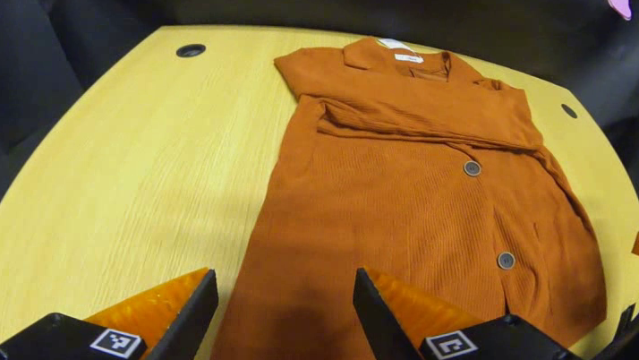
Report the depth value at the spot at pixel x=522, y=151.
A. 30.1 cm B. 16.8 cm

A. 30.1 cm

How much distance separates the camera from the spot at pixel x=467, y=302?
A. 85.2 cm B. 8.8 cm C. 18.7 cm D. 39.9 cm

C. 18.7 cm

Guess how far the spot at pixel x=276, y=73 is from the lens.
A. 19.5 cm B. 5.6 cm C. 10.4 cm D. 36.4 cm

D. 36.4 cm

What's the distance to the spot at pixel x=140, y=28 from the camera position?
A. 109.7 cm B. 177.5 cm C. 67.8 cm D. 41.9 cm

D. 41.9 cm

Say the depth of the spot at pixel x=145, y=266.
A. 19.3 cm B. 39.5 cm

A. 19.3 cm

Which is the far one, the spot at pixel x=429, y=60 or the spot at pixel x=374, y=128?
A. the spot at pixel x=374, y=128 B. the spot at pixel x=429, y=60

B. the spot at pixel x=429, y=60

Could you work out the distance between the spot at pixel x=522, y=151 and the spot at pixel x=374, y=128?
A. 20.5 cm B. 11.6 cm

A. 20.5 cm

